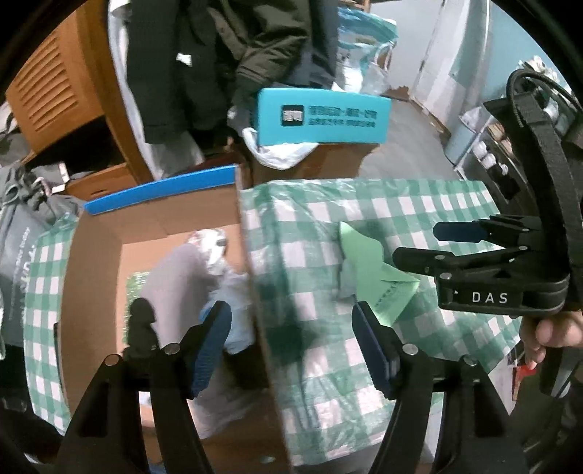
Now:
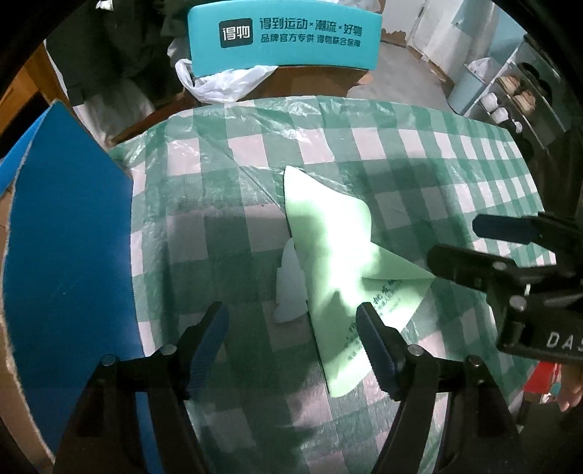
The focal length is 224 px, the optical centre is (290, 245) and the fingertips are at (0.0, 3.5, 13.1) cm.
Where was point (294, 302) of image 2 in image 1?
[349, 289]
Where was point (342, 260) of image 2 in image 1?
[369, 270]
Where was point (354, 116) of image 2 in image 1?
[374, 191]
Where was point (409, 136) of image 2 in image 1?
[405, 201]
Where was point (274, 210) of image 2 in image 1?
[335, 244]
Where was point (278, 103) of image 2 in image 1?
[332, 183]
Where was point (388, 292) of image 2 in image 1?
[394, 288]
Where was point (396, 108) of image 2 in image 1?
[398, 184]
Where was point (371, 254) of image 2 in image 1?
[384, 268]
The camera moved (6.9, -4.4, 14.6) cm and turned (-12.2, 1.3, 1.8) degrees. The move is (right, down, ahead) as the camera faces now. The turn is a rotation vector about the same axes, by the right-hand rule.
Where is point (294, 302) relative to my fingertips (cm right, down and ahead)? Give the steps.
Same point in image 1: (349, 289)
Lens distortion: small
Corrected for the turn = (349, 289) rotated by (12.2, -1.3, -1.8) degrees = (343, 239)
Parallax in y = 239 - 302 = -63 px
Pixels from centre = 239 - 245 = -6 px
Depth = (focal length * move down - pixels from centre * move ahead) / parallax = (224 * (-4.4) - (-6) * 14.6) / (-63) = (-985.6 - (-87.6)) / (-63) = -898 / (-63) = 14.3 cm
Right of the camera = (x - centre x) * depth / focal length = (294 - 290) * 14.3 / 224 = 0.3 cm
Down from the camera = (y - centre y) * depth / focal length = (302 - 245) * 14.3 / 224 = 3.6 cm
Offset = (right, down, depth) - fingertips = (0.3, 3.6, 14.3) - (0.0, 3.5, 13.1) = (0.3, 0.1, 1.2) cm
Between the fingers? maybe
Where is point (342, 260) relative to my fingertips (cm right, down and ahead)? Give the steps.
Same point in image 1: (369, 270)
Lens distortion: small
Corrected for the turn = (369, 270) rotated by (12.2, -1.3, -1.8) degrees = (363, 220)
Parallax in y = 220 - 260 = -40 px
Pixels from centre = 220 - 245 = -25 px
Depth = (focal length * move down - pixels from centre * move ahead) / parallax = (224 * (-4.4) - (-25) * 14.6) / (-40) = (-985.6 - (-365)) / (-40) = -620.6 / (-40) = 15.5 cm
Right of the camera = (x - centre x) * depth / focal length = (342 - 290) * 15.5 / 224 = 3.6 cm
Down from the camera = (y - centre y) * depth / focal length = (260 - 245) * 15.5 / 224 = 1.0 cm
Offset = (right, down, depth) - fingertips = (3.6, 1.0, 15.5) - (0.0, 3.5, 13.1) = (3.6, -2.5, 2.4) cm
Between the fingers? no
